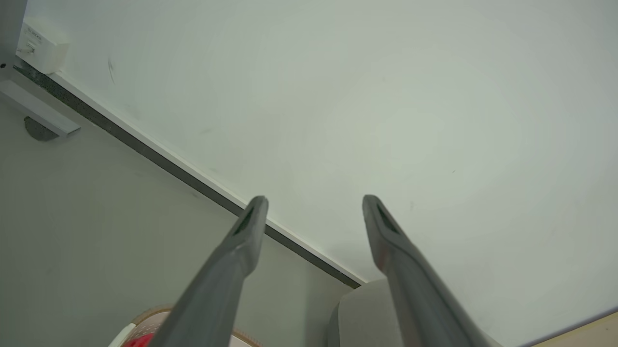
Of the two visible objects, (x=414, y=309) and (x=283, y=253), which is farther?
(x=283, y=253)

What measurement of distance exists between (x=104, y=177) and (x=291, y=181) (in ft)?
1.571

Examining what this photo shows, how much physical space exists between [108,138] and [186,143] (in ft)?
0.678

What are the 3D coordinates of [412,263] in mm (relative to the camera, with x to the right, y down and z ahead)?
(30, 24, 69)

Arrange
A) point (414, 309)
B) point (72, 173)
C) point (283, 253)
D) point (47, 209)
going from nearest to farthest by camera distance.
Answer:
1. point (414, 309)
2. point (47, 209)
3. point (72, 173)
4. point (283, 253)

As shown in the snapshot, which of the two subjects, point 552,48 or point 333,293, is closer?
point 552,48

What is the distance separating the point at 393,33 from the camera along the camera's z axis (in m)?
0.514

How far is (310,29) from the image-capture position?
0.512 meters

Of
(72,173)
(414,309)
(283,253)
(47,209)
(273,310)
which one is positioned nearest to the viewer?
(414,309)

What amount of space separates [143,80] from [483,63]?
82.7 cm

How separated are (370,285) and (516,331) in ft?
3.953

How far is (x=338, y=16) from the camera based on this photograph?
1.636 ft

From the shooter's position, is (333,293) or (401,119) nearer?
(401,119)

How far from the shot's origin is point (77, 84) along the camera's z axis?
569 millimetres

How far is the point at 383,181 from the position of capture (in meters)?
0.722

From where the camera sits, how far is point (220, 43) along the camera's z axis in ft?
1.730

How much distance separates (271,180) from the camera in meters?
0.725

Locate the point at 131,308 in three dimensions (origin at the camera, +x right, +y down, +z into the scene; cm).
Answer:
(-34.8, 24.4, 44.2)

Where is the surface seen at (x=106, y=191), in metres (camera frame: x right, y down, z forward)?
(-0.484, 0.018, 0.544)

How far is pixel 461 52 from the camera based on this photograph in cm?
53.0

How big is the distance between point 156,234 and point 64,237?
170mm

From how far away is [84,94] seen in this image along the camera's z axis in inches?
22.62

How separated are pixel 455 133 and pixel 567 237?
0.687m
